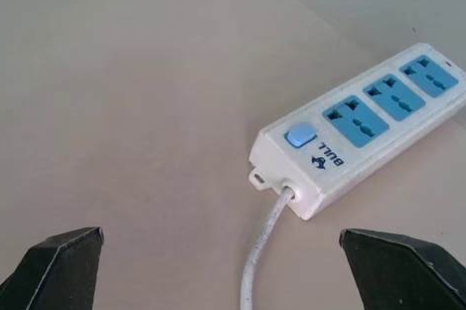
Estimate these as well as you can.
(1) how wide is the power strip near (330, 143), more than 30 mm? Yes or no?
Solution: yes
